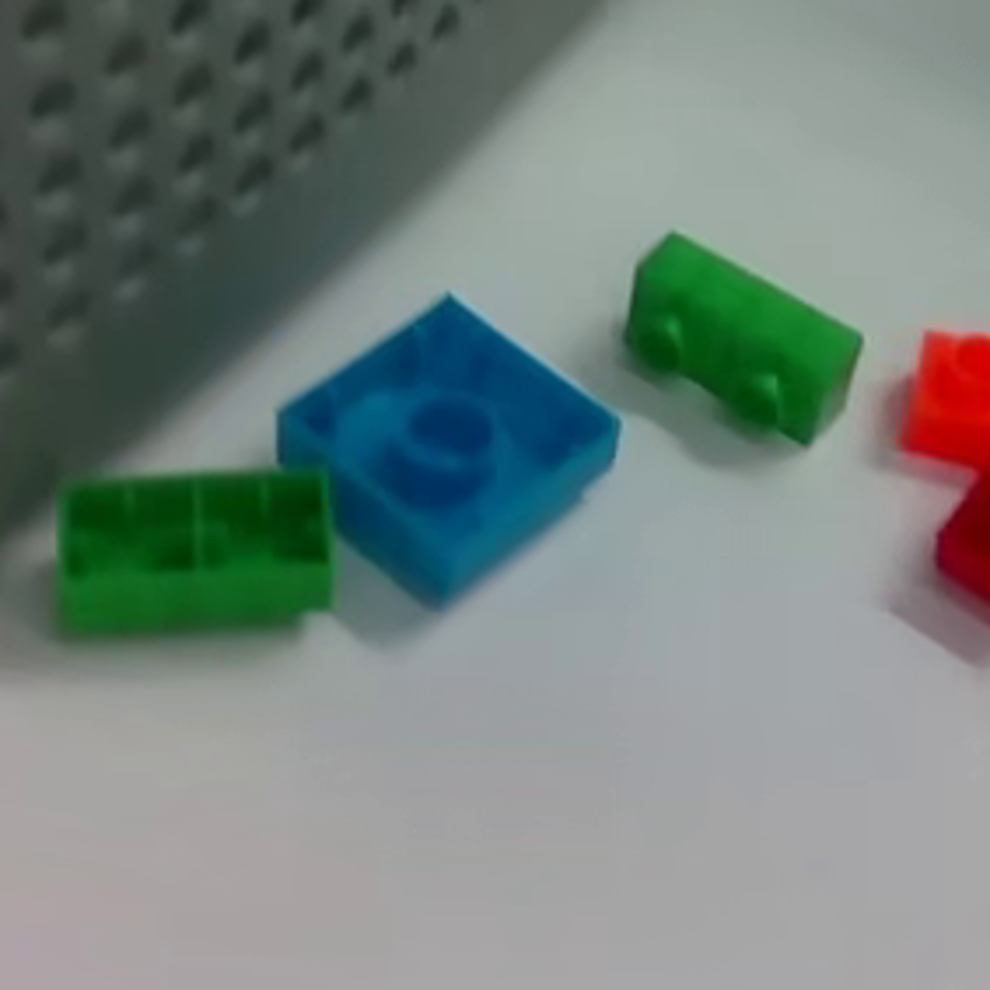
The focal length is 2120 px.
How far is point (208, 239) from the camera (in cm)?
25.8
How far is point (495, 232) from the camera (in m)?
0.317
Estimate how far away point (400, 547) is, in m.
0.262
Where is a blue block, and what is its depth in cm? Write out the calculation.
Pixel: (449, 439)
Edge pixels: (343, 530), (537, 364)
Size in pixels = sqrt((537 - 343)^2 + (530 - 364)^2) = 255 px
True size: about 3.3 cm
Depth = focal length * true size / size in pixels = 2120 * 3.3 / 255 = 27.4 cm
